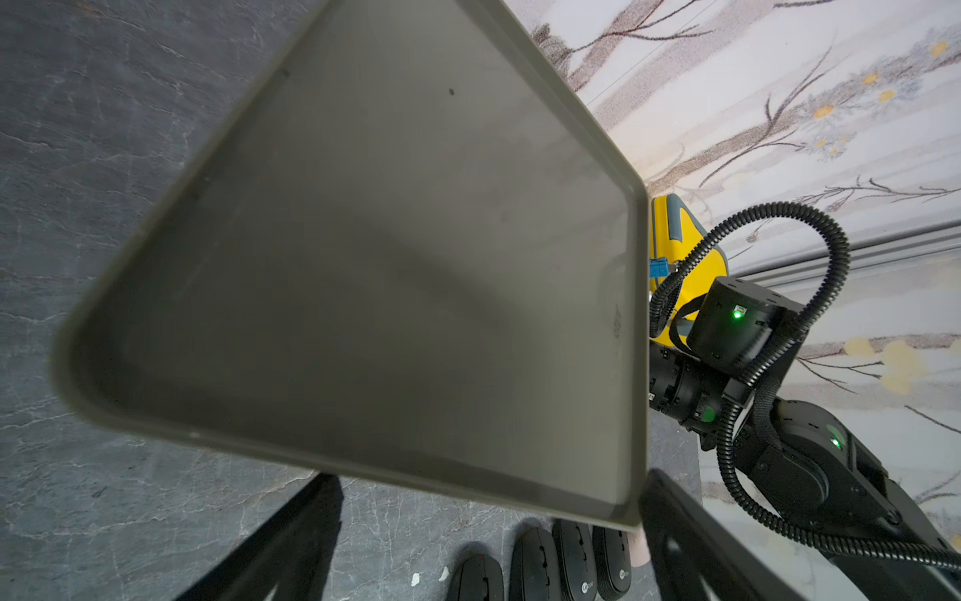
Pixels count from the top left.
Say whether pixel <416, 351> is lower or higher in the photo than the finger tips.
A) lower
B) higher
B) higher
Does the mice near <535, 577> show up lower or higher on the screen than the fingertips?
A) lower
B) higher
A) lower
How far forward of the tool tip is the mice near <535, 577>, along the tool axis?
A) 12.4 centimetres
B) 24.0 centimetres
A) 12.4 centimetres
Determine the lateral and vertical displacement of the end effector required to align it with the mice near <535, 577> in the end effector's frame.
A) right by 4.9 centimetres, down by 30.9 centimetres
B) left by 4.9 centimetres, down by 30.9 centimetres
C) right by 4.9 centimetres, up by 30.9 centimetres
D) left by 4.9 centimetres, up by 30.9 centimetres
A) right by 4.9 centimetres, down by 30.9 centimetres
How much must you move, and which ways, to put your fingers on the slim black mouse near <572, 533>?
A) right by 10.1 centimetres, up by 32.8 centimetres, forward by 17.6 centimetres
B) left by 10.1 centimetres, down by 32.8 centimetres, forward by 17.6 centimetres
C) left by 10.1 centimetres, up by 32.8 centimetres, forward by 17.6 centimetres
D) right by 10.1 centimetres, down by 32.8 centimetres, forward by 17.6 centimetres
D) right by 10.1 centimetres, down by 32.8 centimetres, forward by 17.6 centimetres
